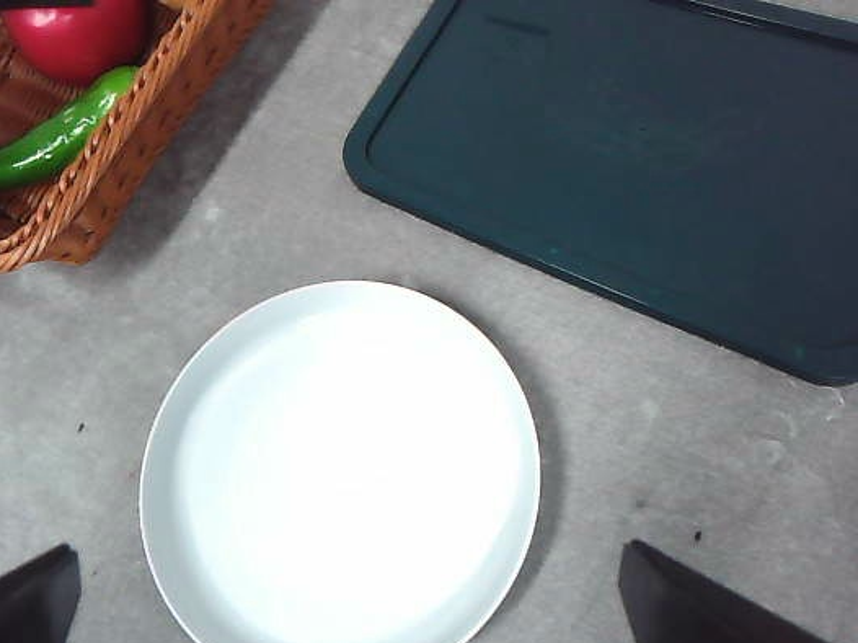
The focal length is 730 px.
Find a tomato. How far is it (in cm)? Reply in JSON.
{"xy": [80, 41], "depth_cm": 42.3}
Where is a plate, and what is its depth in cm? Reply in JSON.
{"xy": [341, 469], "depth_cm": 34.1}
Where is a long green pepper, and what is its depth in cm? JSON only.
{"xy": [54, 142], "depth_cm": 41.0}
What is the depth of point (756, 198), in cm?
32.6
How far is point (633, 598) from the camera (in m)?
0.117
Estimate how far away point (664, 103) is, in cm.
35.2
